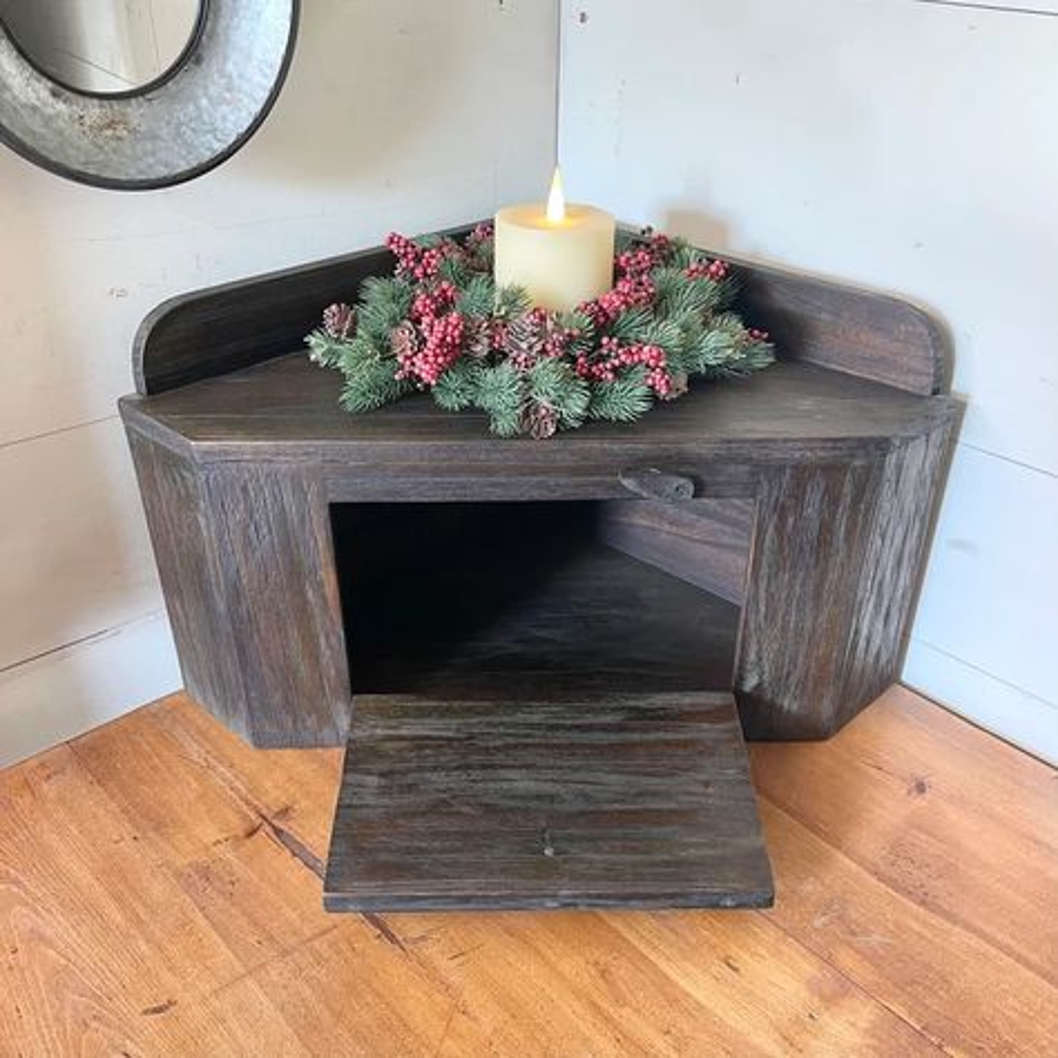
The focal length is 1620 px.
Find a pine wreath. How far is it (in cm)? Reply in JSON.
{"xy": [534, 342], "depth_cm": 100.6}
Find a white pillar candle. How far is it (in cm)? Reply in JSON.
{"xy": [554, 251], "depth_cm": 104.1}
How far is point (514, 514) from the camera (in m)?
1.342
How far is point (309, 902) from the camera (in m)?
1.002
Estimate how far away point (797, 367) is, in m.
1.131
